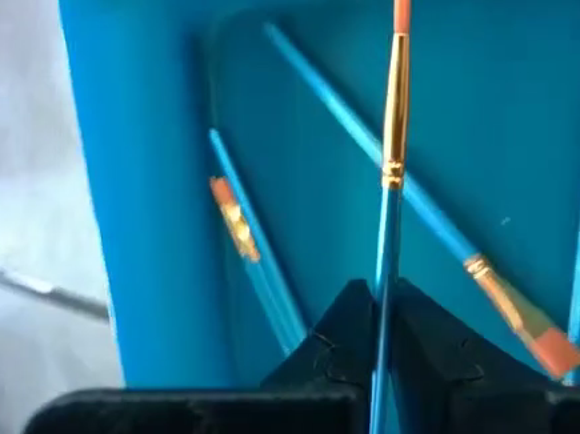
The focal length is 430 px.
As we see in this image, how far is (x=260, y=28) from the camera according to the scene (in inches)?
7.43

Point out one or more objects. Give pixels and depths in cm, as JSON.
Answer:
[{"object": "blue tray", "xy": [136, 176], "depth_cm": 18.7}]

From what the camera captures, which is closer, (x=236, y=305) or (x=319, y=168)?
(x=319, y=168)

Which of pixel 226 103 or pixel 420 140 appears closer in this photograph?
pixel 420 140

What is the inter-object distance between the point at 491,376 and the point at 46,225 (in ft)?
6.709

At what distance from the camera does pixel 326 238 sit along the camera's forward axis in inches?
7.90

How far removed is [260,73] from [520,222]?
0.127 metres

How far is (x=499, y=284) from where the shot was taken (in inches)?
6.49

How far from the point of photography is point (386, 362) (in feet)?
0.301

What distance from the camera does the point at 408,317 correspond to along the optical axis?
0.261ft

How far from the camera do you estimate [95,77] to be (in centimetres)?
16.4

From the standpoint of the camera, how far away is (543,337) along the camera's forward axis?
16.1 cm

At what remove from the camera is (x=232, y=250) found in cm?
22.9

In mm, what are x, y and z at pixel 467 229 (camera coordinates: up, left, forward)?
(-5, -72, 168)

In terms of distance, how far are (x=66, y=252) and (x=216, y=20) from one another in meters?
1.857

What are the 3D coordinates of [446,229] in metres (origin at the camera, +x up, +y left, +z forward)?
(-0.005, -0.064, 0.170)

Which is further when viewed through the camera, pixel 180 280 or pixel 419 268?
pixel 180 280

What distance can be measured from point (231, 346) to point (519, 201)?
0.550 ft
